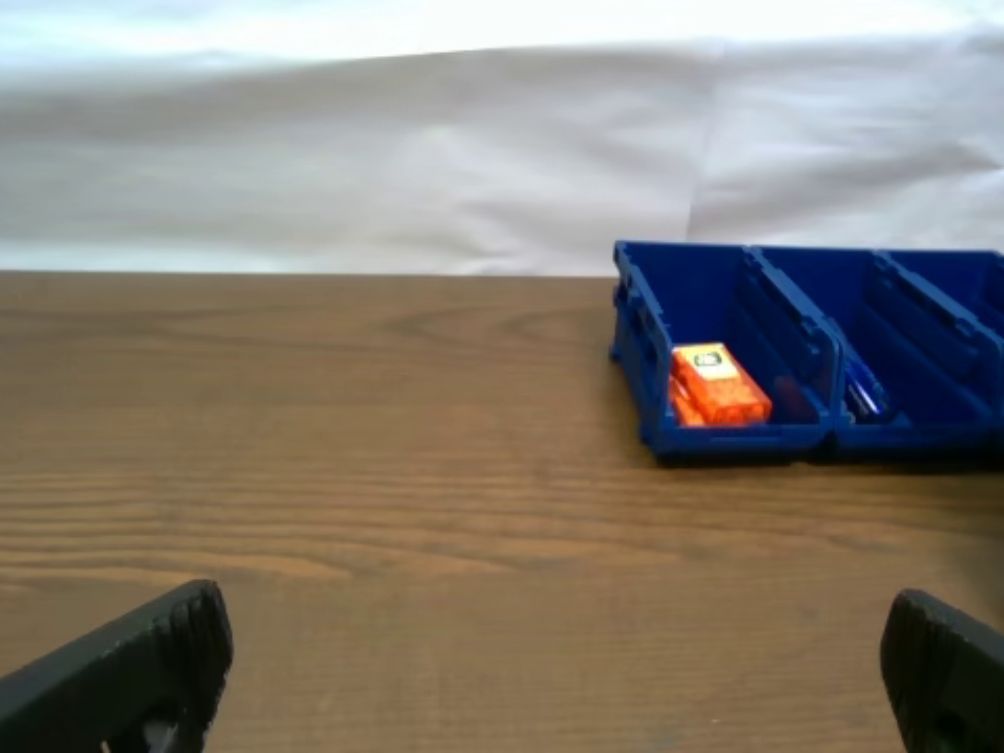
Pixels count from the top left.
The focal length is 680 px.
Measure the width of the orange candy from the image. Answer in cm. 5.1
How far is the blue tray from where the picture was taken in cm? 38.9
